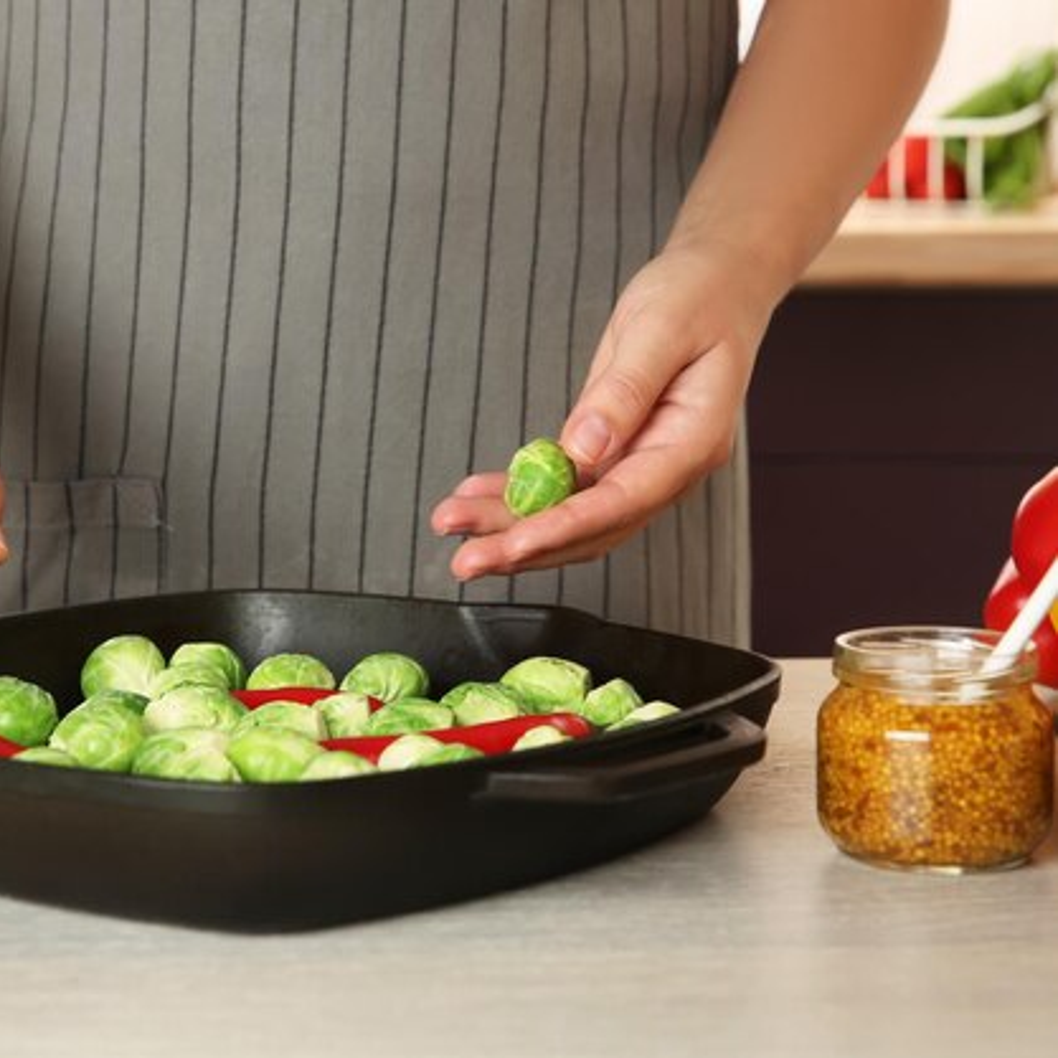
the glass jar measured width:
2.9 inches
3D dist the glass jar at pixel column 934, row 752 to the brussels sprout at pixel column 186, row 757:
8.9 inches
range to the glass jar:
43.6 inches
